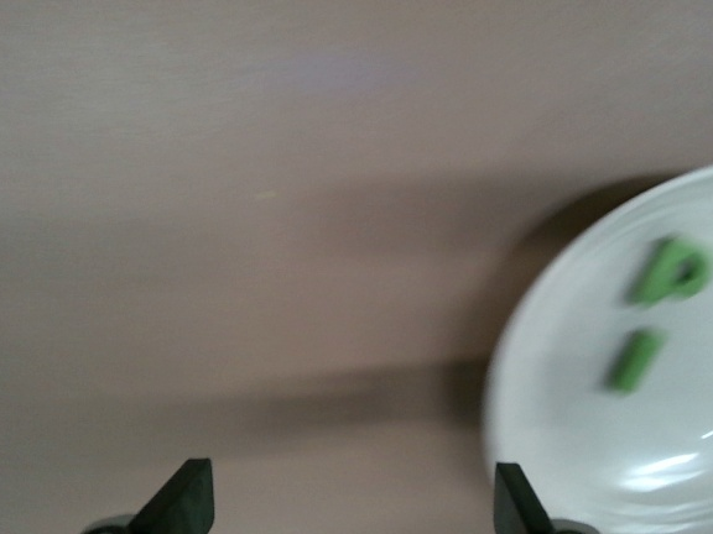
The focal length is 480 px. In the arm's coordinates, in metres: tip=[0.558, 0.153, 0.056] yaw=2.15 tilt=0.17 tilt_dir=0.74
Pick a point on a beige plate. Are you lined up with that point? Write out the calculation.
Beige plate: pixel (635, 470)
Going straight down, the gripper lands at: (360, 389)
Offset right in the image ≈ 0.136 m
Offset up in the image ≈ -0.048 m
Image right, in the arm's axes = (cos(yaw), sin(yaw)) = (cos(2.15), sin(2.15)) = (-0.547, 0.837)
Image up, in the arm's axes = (-sin(yaw), cos(yaw)) = (-0.837, -0.547)
Move = offset right * image right + offset up * image up = 0.136 * (-0.547, 0.837) + (-0.048) * (-0.837, -0.547) = (-0.034, 0.140) m
Goal = tip + move = (0.558, 0.153) + (-0.034, 0.140) = (0.524, 0.293) m
Distance to move = sqrt((-0.034)^2 + 0.140^2) = 0.144 m
Lined up (within 0.02 m)? 0.144 >= 0.02, so no
